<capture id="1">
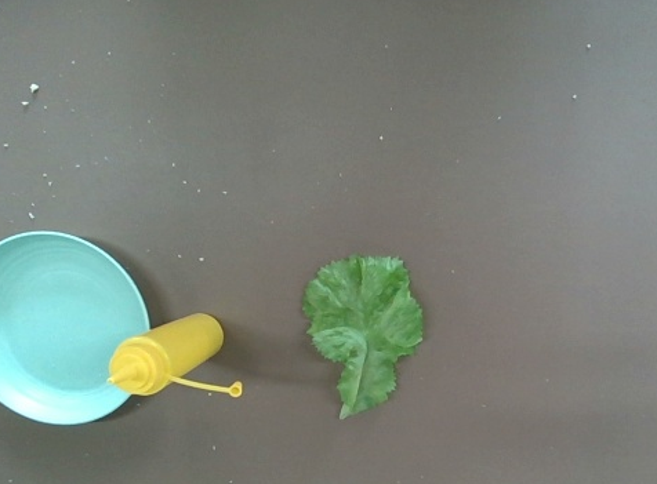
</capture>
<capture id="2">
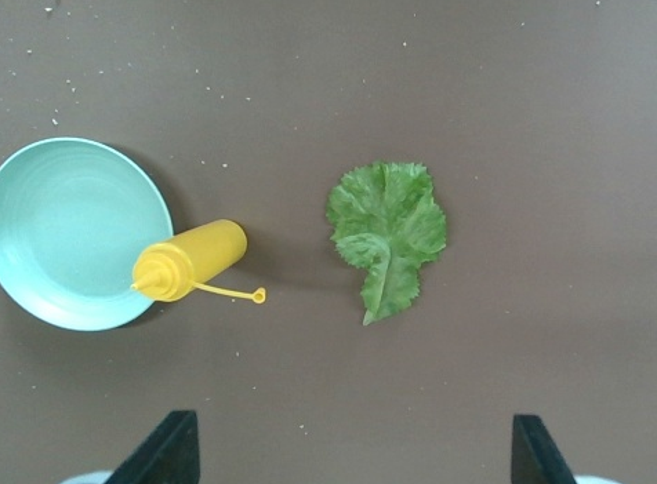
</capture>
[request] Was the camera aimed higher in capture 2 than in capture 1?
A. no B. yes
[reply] A
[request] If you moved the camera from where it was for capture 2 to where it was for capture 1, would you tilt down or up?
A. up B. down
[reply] A
